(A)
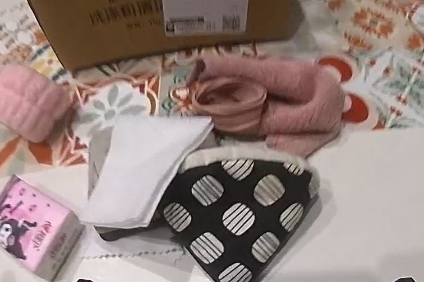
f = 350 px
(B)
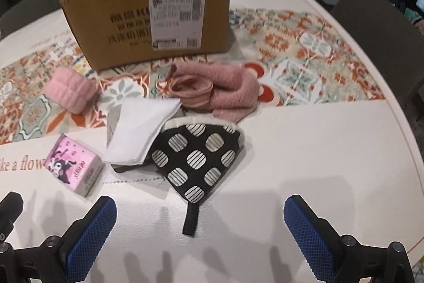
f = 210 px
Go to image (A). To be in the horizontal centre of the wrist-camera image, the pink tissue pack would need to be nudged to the right.
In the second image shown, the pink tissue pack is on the left.
